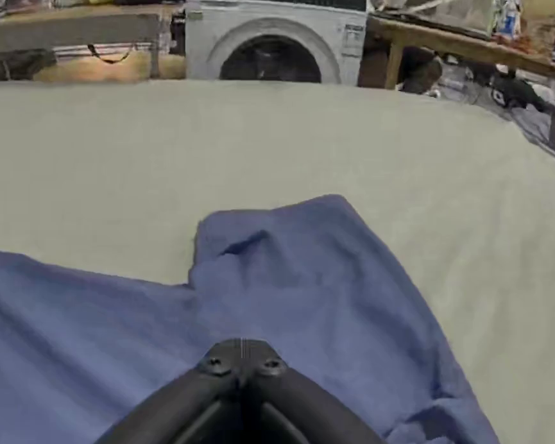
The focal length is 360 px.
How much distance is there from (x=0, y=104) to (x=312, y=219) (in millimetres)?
690

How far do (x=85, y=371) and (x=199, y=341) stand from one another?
0.07 metres

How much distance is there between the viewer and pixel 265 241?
29.5 centimetres

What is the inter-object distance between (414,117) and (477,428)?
0.67 m

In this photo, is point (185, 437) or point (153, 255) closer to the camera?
point (185, 437)

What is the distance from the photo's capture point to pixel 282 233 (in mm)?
304

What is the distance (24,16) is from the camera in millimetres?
747

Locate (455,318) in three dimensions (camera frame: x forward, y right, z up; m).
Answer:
(0.272, 0.145, -0.080)

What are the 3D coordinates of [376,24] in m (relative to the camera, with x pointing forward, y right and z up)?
(1.041, 0.337, 0.629)

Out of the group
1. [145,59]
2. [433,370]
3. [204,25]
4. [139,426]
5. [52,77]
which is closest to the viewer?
[139,426]

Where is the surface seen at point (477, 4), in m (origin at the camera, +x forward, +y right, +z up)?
(1.013, 0.728, 0.736)

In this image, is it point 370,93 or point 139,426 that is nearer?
point 139,426

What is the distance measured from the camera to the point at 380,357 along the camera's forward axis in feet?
0.74

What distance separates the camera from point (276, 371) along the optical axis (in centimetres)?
9.0

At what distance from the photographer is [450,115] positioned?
766mm

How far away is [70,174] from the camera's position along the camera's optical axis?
1.256ft

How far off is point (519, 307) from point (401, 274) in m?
0.12

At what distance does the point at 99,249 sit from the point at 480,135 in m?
0.72

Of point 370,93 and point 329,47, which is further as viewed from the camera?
point 329,47

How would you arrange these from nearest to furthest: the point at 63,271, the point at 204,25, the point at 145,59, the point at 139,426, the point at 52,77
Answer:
the point at 139,426 < the point at 63,271 < the point at 204,25 < the point at 52,77 < the point at 145,59

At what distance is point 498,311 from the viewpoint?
0.28m

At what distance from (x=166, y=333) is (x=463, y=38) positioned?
125.8 cm

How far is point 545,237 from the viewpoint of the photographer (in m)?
0.38
